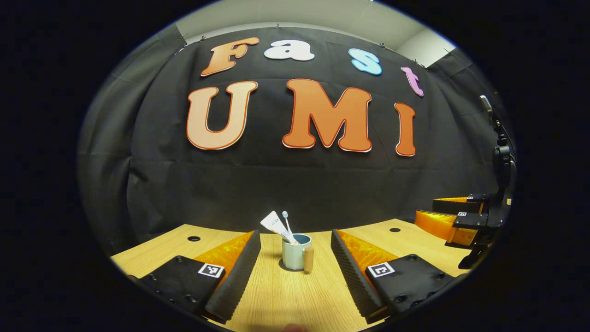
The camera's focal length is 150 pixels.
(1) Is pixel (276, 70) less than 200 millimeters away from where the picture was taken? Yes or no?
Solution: No.
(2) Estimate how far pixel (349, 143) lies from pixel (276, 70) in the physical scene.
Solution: About 484 millimeters.
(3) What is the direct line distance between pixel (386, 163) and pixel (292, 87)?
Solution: About 571 millimeters.
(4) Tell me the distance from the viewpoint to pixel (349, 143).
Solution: About 567 millimeters.
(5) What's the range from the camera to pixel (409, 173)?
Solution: About 635 millimeters.
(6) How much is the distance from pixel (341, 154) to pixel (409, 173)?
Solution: About 455 millimeters.
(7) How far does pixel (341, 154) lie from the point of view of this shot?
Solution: About 573 millimeters.
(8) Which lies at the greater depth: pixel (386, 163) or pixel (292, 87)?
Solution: Pixel (386, 163).
